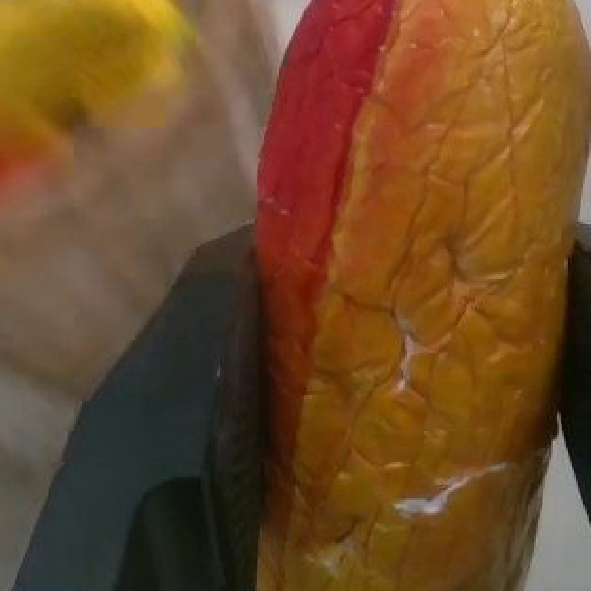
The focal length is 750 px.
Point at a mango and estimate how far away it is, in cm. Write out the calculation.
Location: (417, 263)
Edges: (259, 263), (565, 301)
Apparent size = sqrt((565 - 259)^2 + (301 - 263)^2) = 308 px
Real size: about 3.2 cm
Distance = focal length * real size / apparent size = 750 * 3.2 / 308 = 7.8 cm
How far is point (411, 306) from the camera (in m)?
0.071
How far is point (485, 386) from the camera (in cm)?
7.3
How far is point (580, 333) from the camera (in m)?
0.079
